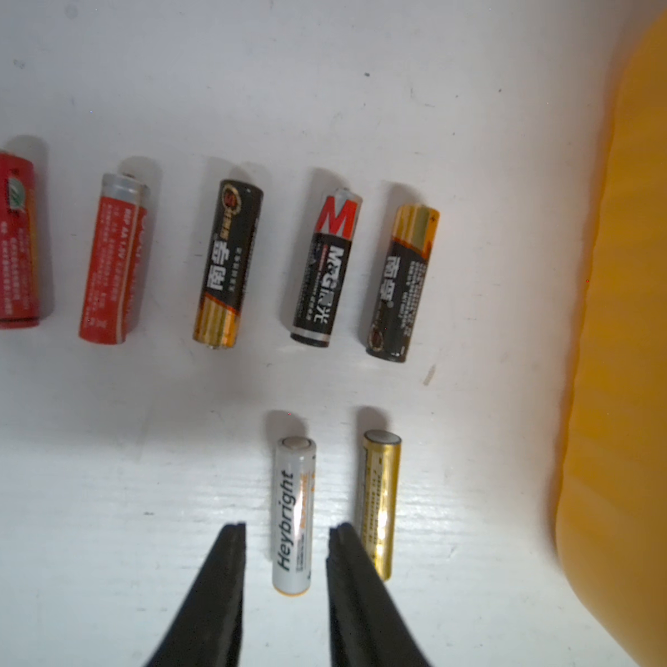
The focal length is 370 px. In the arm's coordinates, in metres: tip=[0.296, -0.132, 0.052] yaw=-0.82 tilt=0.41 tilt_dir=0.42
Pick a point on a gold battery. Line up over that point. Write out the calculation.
Gold battery: pixel (382, 446)
Going straight down, the gripper lands at: (278, 481)
Gap right in the image ≈ 0.035 m
Gap up in the image ≈ 0.010 m
Image right, in the arm's axes = (cos(yaw), sin(yaw)) = (cos(-0.82), sin(-0.82)) = (0.682, -0.731)
Image up, in the arm's axes = (-sin(yaw), cos(yaw)) = (0.731, 0.682)
Move = gap right · image right + gap up · image up = 0.035 · (0.682, -0.731) + 0.010 · (0.731, 0.682) = (0.031, -0.019) m
Target = tip + move = (0.296, -0.132) + (0.031, -0.019) = (0.327, -0.151) m
Length of the move = √(0.031² + (-0.019)²) = 0.036 m
Lined up already (within 0.02 m)? 0.036 ≥ 0.02, so no
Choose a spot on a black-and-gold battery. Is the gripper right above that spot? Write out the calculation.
Black-and-gold battery: pixel (237, 212)
Going straight down, the gripper lands at: (278, 481)
Gap right in the image ≈ -0.012 m
Gap up in the image ≈ 0.081 m
Image right, in the arm's axes = (cos(yaw), sin(yaw)) = (cos(-0.82), sin(-0.82)) = (0.682, -0.731)
Image up, in the arm's axes = (-sin(yaw), cos(yaw)) = (0.731, 0.682)
Move = gap right · image right + gap up · image up = -0.012 · (0.682, -0.731) + 0.081 · (0.731, 0.682) = (0.051, 0.064) m
Target = tip + move = (0.296, -0.132) + (0.051, 0.064) = (0.347, -0.068) m
Length of the move = √(0.051² + 0.064²) = 0.082 m
Lined up (within 0.02 m)? 0.082 ≥ 0.02, so no
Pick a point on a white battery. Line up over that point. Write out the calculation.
White battery: pixel (297, 450)
Going straight down, the gripper lands at: (278, 481)
Gap right in the image ≈ 0.006 m
Gap up in the image ≈ 0.009 m
Image right, in the arm's axes = (cos(yaw), sin(yaw)) = (cos(-0.82), sin(-0.82)) = (0.682, -0.731)
Image up, in the arm's axes = (-sin(yaw), cos(yaw)) = (0.731, 0.682)
Move = gap right · image right + gap up · image up = 0.006 · (0.682, -0.731) + 0.009 · (0.731, 0.682) = (0.011, 0.002) m
Target = tip + move = (0.296, -0.132) + (0.011, 0.002) = (0.307, -0.130) m
Length of the move = √(0.011² + 0.002²) = 0.011 m
Lined up already (within 0.02 m)? 0.011 < 0.02, so yes
